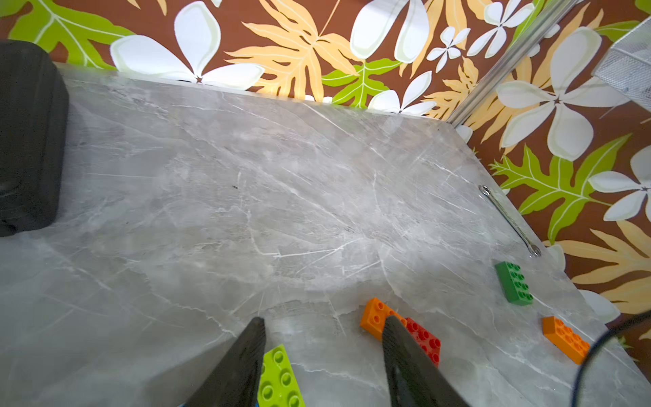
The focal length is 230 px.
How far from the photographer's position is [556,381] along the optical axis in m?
0.336

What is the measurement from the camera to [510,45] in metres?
0.587

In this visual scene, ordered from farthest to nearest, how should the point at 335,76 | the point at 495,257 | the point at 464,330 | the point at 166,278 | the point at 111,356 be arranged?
the point at 335,76 → the point at 495,257 → the point at 464,330 → the point at 166,278 → the point at 111,356

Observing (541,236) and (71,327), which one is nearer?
(71,327)

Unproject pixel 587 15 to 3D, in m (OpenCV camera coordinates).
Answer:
(0.566, -0.374, 0.491)

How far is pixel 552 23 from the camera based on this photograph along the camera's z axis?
53.1 centimetres

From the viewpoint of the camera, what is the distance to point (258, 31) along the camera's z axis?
0.386 meters

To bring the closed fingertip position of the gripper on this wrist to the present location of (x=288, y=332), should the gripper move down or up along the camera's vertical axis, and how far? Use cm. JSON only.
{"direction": "down", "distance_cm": 8.0}

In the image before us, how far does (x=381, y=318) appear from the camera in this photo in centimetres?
26.7

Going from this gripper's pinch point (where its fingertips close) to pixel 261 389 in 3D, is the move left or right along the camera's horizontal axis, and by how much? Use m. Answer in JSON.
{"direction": "left", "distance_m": 0.049}

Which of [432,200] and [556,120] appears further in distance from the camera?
[556,120]

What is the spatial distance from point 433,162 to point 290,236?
1.340 feet

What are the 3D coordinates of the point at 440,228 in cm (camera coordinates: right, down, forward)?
(21.7, 4.8, 42.5)

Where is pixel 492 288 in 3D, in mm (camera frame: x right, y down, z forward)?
(289, 141, 391)

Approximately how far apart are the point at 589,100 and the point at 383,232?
55.6 cm

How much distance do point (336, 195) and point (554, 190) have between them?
0.569 meters

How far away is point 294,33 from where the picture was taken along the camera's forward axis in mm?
406

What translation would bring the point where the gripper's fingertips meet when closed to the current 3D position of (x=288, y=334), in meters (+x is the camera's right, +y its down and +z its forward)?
(-0.037, 0.081, 0.145)

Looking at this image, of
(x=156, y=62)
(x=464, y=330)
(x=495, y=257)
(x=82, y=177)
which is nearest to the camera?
(x=82, y=177)

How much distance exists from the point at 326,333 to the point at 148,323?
17.1cm

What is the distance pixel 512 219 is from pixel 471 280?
258 millimetres

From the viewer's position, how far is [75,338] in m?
0.183

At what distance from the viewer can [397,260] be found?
34.5cm

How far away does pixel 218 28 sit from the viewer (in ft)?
1.203

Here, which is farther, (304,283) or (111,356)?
(304,283)

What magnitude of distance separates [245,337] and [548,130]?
0.774 m

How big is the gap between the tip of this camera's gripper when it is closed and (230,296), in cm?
18.0
